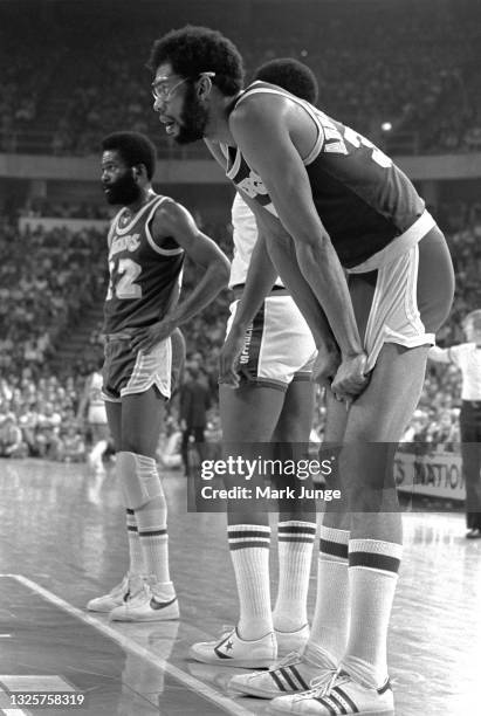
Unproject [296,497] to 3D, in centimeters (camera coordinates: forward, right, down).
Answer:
(716, 22, 54)

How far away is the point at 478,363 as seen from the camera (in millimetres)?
16006

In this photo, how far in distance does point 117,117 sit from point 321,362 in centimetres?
5449

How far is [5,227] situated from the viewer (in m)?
54.9

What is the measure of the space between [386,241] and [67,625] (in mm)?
2701

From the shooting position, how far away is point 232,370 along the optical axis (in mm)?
6805

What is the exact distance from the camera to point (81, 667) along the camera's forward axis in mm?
6136

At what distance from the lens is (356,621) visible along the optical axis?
5.29 m

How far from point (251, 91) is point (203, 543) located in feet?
25.8

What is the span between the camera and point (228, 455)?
6.85 meters

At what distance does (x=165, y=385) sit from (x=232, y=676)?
268 centimetres

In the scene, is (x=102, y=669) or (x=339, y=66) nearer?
(x=102, y=669)

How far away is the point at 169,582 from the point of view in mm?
8360

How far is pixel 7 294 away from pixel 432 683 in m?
44.1

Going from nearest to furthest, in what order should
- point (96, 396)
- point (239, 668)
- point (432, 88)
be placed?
1. point (239, 668)
2. point (96, 396)
3. point (432, 88)

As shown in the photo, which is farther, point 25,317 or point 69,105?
point 69,105

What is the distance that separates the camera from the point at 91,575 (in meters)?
10.2

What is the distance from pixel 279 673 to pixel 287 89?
2367 millimetres

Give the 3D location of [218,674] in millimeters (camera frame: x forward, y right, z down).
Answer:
(6286, -76, 1080)

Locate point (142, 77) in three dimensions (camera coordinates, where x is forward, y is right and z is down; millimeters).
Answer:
(61528, -3283, -9360)

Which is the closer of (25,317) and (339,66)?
(25,317)

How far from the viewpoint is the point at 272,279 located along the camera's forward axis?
262 inches

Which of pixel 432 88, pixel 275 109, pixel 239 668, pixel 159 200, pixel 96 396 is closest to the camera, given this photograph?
pixel 275 109
